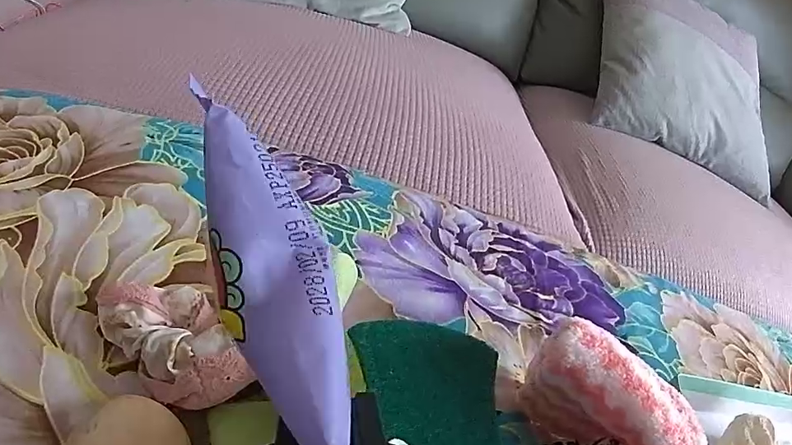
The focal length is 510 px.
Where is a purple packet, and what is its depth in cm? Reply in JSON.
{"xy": [280, 289], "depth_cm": 8.8}
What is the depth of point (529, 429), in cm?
23.9
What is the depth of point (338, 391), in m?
0.089
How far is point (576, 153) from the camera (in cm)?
60.1
